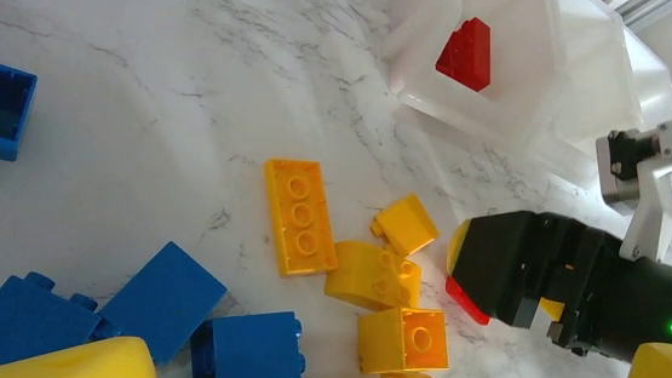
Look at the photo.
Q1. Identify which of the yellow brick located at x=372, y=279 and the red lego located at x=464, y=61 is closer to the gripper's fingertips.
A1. The yellow brick

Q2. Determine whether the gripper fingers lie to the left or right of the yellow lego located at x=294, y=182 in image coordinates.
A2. Right

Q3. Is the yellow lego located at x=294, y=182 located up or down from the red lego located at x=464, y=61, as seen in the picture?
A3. Down

